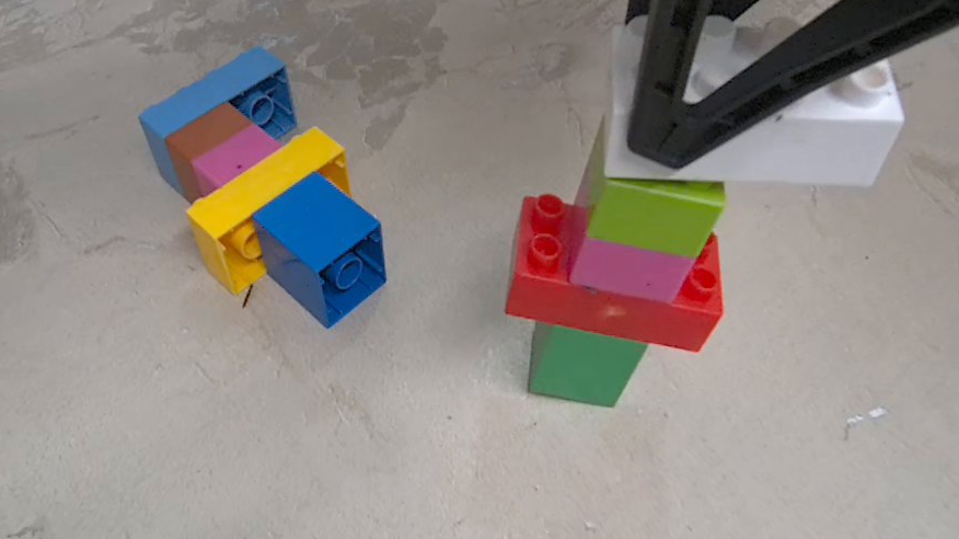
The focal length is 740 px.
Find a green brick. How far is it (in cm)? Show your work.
Location: (585, 366)
Opposite edges: (531, 356), (629, 376)
Size in pixels = sqrt((629 - 531)^2 + (376 - 356)^2) = 100 px
Actual size ≈ 3.3 cm
Distance = focal length * actual size / size in pixels = 740 * 3.3 / 100 = 24.4 cm
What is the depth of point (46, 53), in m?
0.37
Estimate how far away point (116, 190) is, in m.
0.32
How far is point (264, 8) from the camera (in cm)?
38.4
